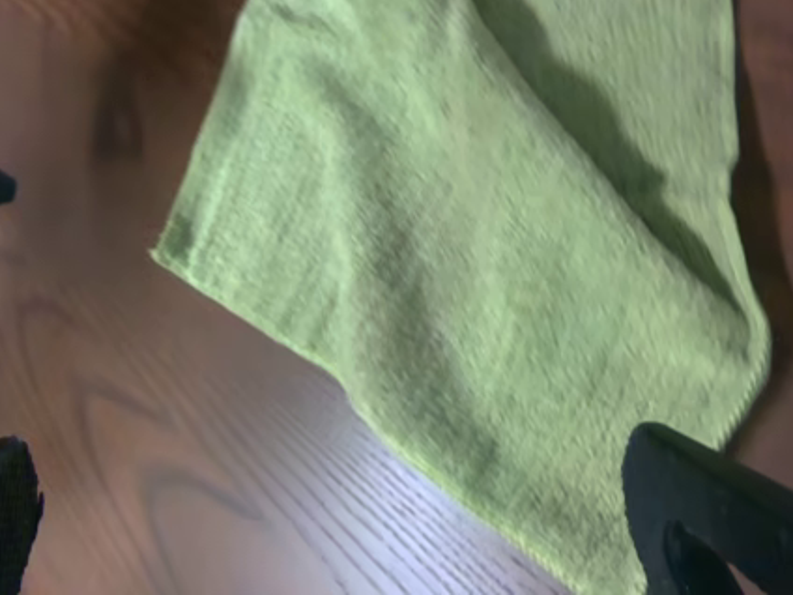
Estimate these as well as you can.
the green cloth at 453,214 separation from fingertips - 18 cm
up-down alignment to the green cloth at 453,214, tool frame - down: 2 cm
